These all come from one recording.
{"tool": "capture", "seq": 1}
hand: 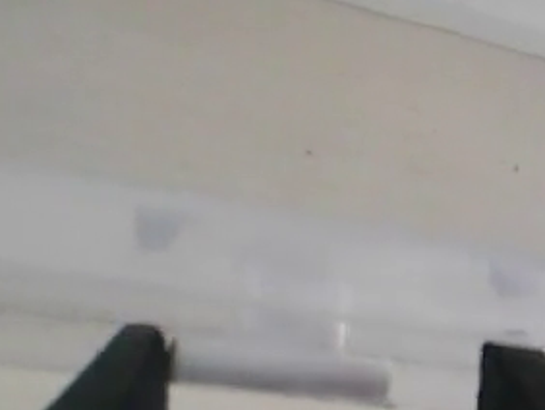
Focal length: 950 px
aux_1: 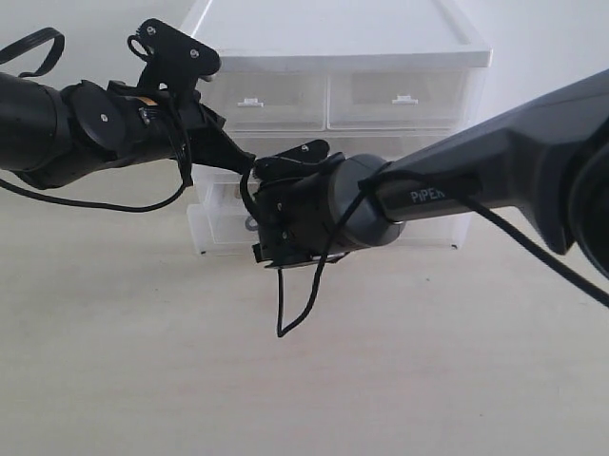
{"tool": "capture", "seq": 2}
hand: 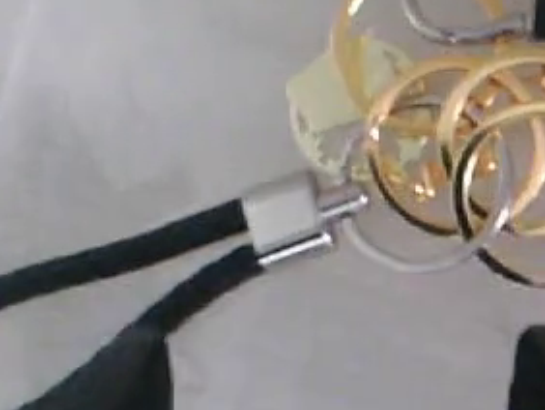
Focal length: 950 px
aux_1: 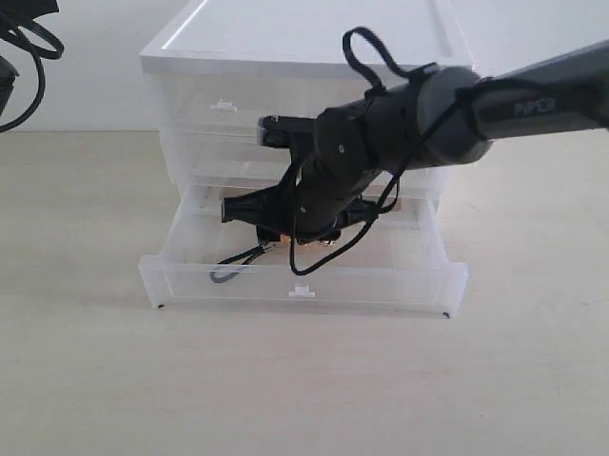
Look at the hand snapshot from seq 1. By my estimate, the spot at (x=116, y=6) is 6.8 inches from the camera.
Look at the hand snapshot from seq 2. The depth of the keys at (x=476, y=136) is 5.9 inches.
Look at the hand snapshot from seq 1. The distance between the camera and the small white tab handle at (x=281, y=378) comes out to 6.4 inches.
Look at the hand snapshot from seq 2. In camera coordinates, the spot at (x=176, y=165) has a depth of 7.6 inches.
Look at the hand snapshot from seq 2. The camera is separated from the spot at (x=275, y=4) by 7.3 inches.
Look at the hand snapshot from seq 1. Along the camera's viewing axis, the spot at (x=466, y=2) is 7.4 inches out.
